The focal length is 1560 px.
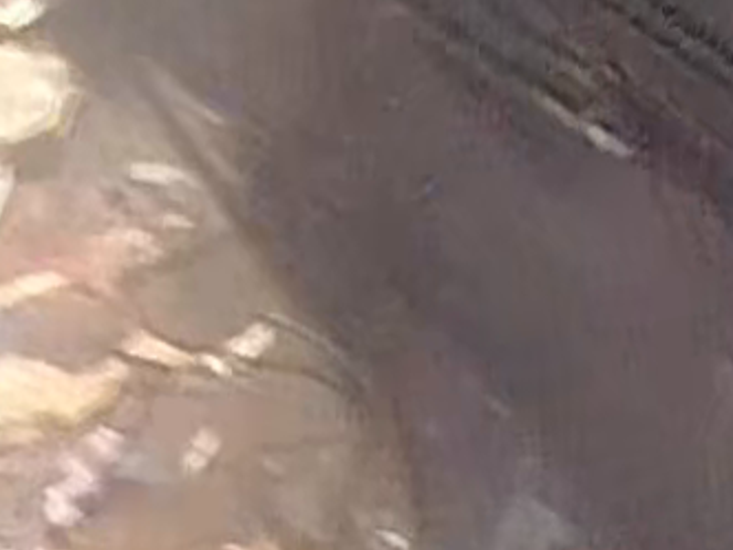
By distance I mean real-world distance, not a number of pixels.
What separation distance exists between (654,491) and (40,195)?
38.21 inches

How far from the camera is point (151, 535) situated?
1872 millimetres

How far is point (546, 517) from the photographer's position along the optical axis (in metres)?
1.812

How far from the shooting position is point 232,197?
2.338m

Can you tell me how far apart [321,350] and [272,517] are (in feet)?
0.897

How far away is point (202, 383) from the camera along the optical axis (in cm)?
205.8

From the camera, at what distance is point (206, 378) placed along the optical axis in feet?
6.779

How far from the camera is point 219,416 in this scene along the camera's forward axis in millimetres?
2009

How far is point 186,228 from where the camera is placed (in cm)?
222.9

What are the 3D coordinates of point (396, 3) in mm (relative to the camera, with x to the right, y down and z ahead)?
(33, -298, 1718)

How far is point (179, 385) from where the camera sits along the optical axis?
80.91 inches

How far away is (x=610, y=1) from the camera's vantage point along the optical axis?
1.456m

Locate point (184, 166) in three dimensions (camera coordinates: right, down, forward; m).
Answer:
(-0.273, -0.163, 2.378)

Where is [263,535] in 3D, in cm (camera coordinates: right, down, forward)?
(-11.9, 30.5, 184.9)
